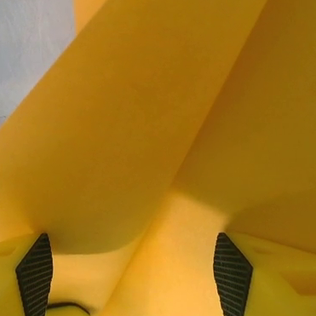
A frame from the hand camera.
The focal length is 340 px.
The arm's lateral step to align the jaws with the paper near column 200, row 71 is 1.5 centimetres right.
The paper near column 200, row 71 is at a depth of 7.5 centimetres.
